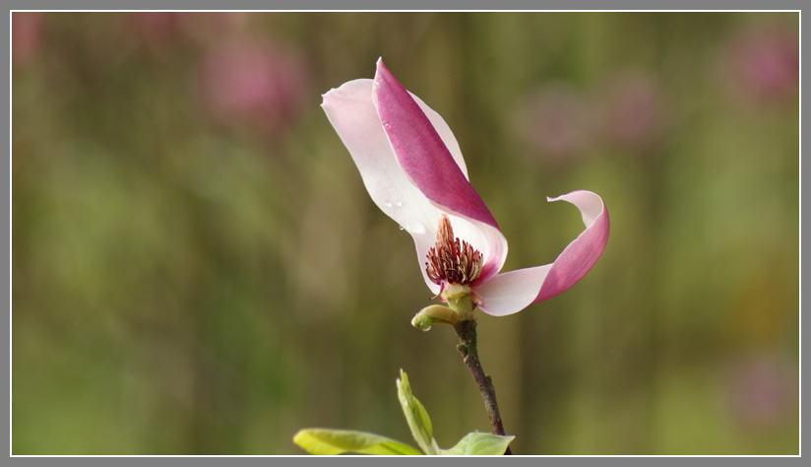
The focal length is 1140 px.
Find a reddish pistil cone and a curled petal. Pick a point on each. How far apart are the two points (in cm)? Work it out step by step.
Reddish pistil cone: pixel (452, 258), depth ≈ 38.1 cm
Curled petal: pixel (554, 273), depth ≈ 35.1 cm
Gap across the image ≈ 3.1 cm
Depth gap = 38.1 − 35.1 = 3.0 cm
Distance = √(gap across the image² + depth gap²) = √(3.1² + 3.0²) = 4.3 cm
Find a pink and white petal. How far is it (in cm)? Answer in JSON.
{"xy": [380, 163], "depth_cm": 38.1}
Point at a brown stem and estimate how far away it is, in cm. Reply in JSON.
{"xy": [478, 372], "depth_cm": 35.3}
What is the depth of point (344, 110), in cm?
37.2
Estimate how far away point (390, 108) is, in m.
0.346
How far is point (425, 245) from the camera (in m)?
0.390
